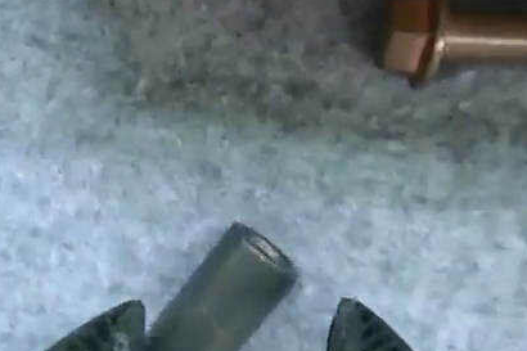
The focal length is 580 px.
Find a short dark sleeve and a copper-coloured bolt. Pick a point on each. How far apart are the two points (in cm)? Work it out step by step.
Short dark sleeve: at (220, 310), depth ~ 12.8 cm
Copper-coloured bolt: at (496, 34), depth ~ 11.8 cm
Gap across the image ~ 7.9 cm
Depth gap = 12.8 - 11.8 = 1.0 cm
Total distance = sqrt(gap across the image**2 + depth gap**2) = sqrt(7.9**2 + 1.0**2) = 8.0 cm
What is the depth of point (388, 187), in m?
0.130
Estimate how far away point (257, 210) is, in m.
0.138
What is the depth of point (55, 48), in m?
0.147
